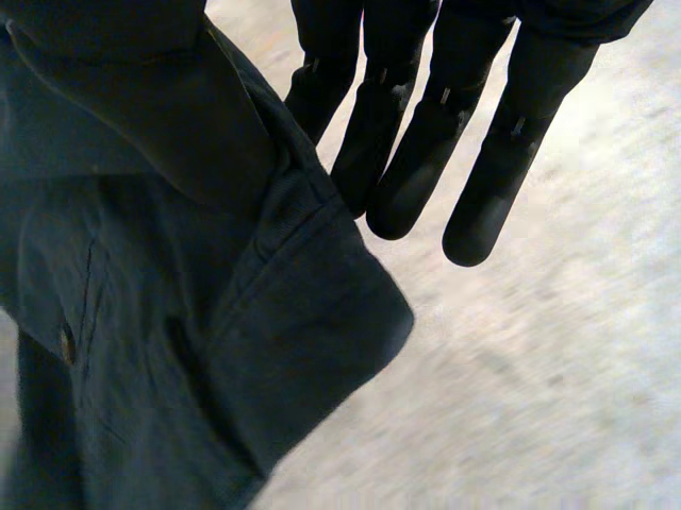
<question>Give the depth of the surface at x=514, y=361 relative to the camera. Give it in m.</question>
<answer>About 0.511 metres.</answer>
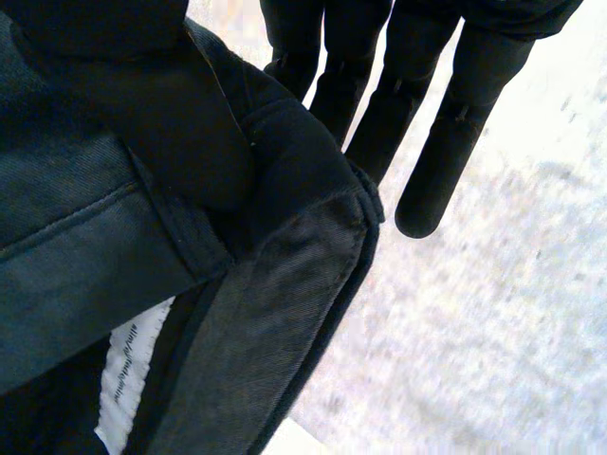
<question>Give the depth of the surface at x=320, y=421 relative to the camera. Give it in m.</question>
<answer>About 0.631 metres.</answer>
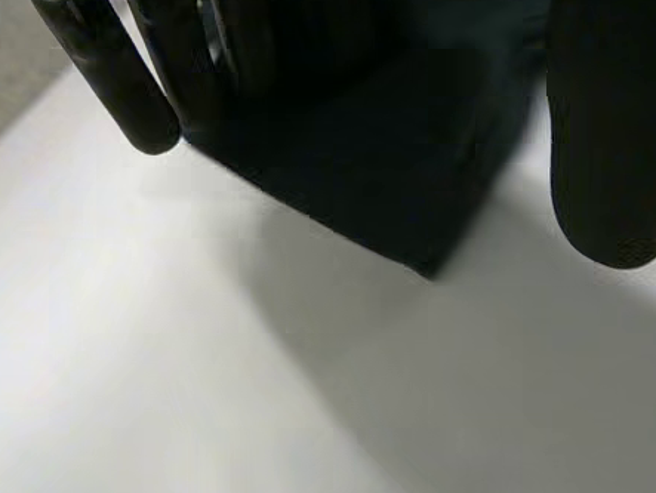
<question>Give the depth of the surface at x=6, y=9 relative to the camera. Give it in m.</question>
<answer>About 0.514 metres.</answer>
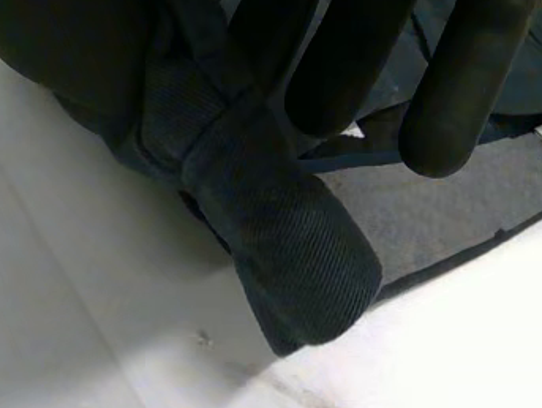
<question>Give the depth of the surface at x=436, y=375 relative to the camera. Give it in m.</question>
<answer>About 0.185 metres.</answer>
